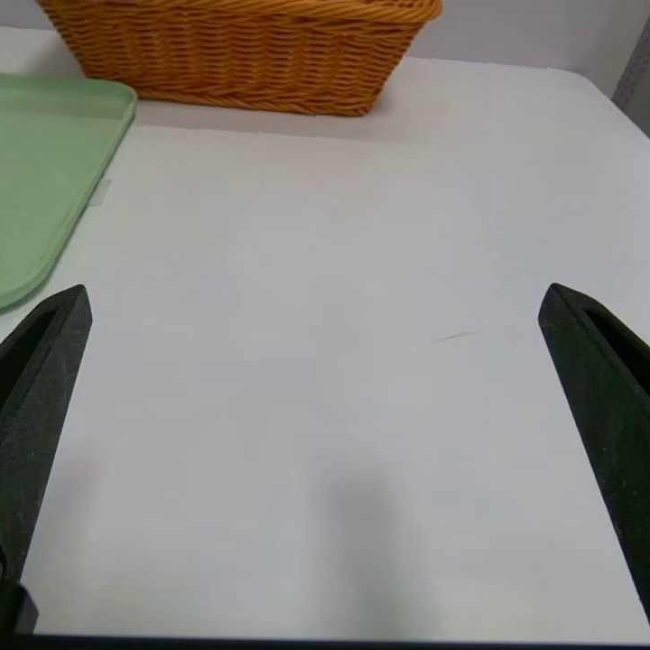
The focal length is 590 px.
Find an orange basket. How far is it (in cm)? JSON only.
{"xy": [268, 55], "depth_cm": 41.1}
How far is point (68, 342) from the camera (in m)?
0.104
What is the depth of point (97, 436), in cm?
21.6
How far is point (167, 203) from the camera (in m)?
0.338
